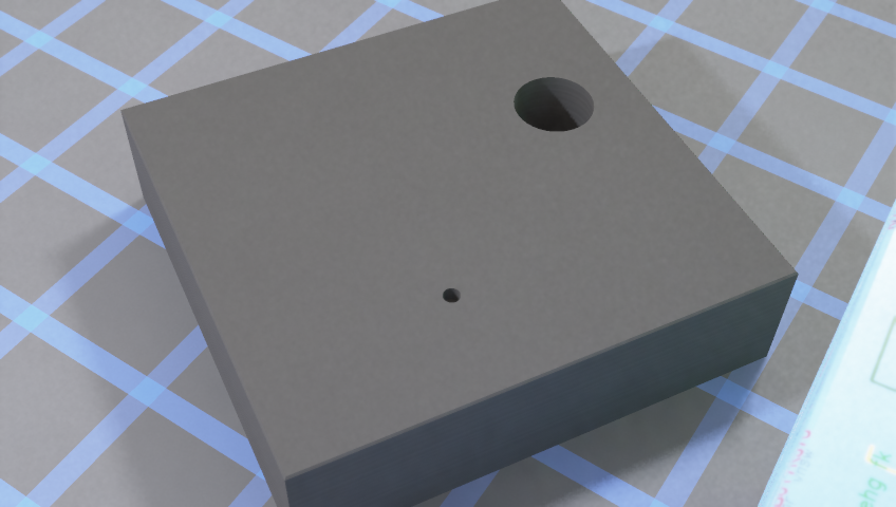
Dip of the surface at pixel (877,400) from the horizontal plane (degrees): 0°
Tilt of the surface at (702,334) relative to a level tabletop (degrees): 90°
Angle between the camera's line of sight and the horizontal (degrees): 50°
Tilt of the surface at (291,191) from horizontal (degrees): 0°
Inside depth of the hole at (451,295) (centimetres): 0.4 cm
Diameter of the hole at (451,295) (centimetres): 0.4 cm
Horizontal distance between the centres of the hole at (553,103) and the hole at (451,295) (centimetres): 7.0 cm
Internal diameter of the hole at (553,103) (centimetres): 2.1 cm
